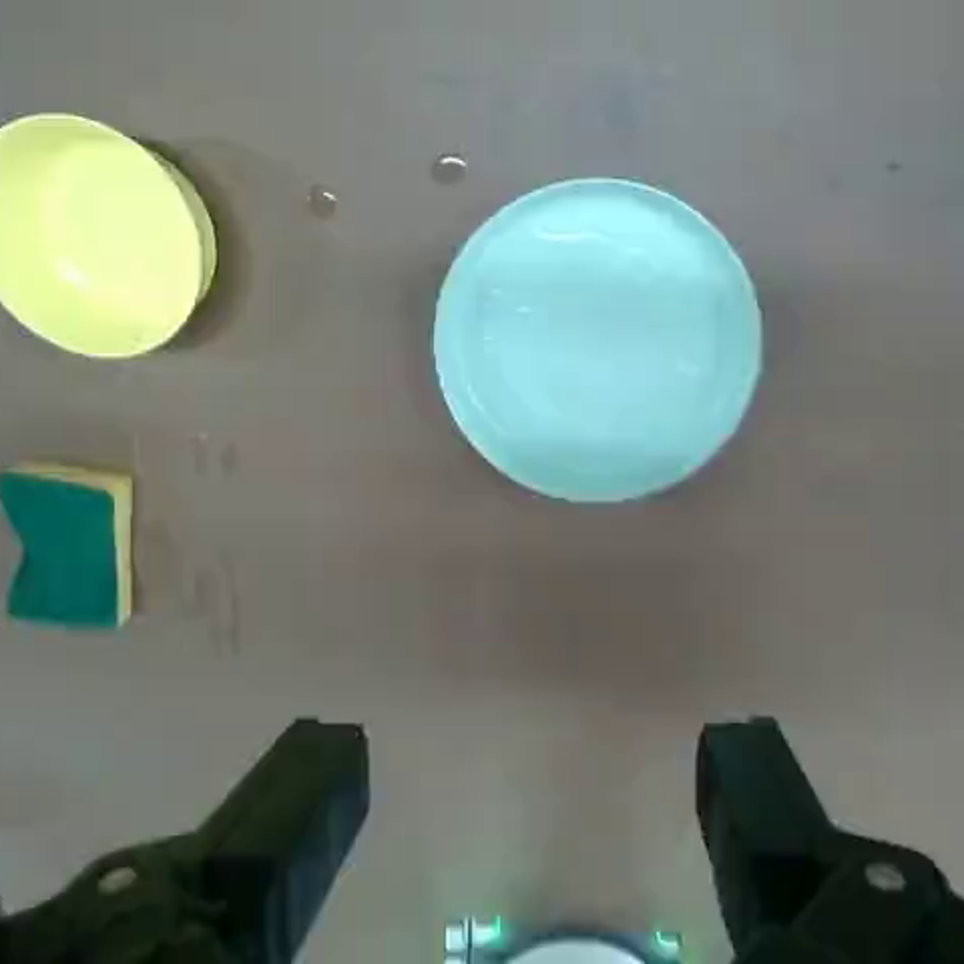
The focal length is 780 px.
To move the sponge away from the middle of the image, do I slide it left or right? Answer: left
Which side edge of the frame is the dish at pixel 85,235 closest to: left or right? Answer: left
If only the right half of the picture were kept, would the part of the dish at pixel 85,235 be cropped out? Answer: yes
